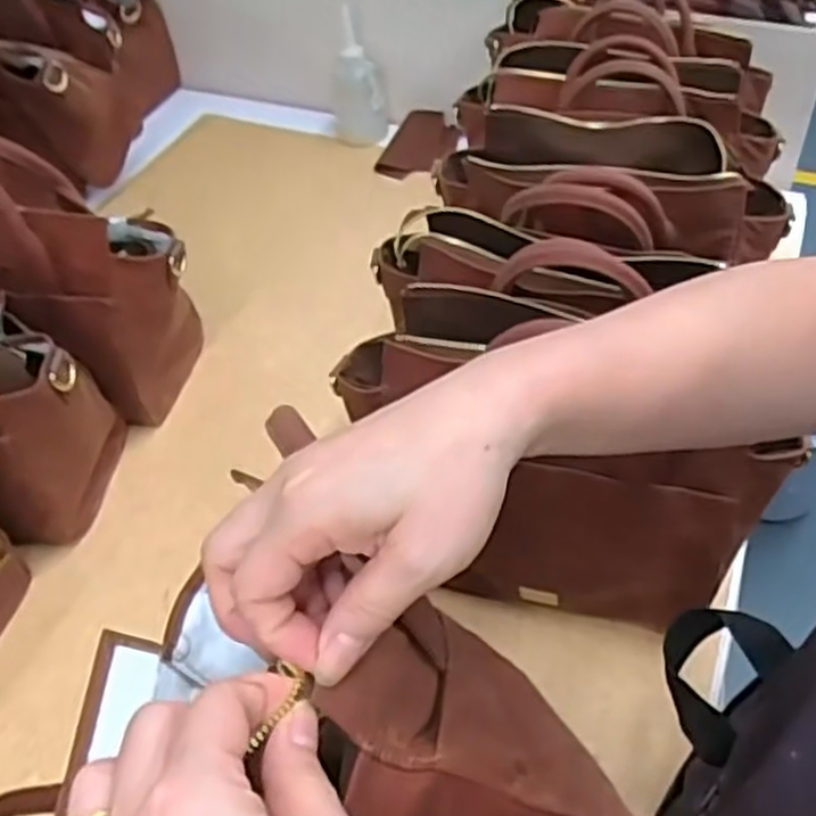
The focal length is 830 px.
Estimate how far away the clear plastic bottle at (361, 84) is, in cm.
104.0
